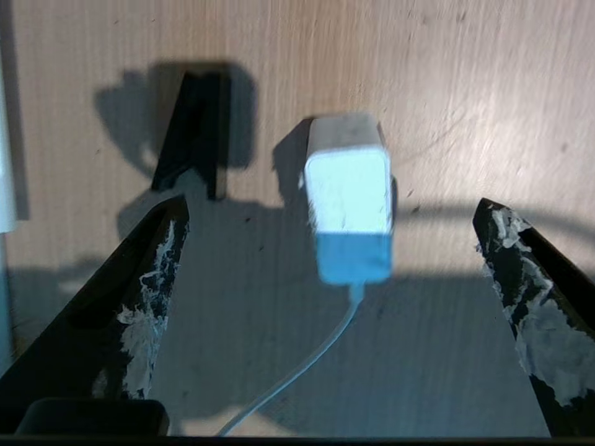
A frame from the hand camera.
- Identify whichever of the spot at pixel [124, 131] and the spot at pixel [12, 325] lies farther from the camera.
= spot at pixel [12, 325]
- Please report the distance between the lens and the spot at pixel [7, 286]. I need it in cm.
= 22.4
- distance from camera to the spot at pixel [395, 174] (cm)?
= 19.6
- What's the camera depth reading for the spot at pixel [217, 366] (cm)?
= 22.7
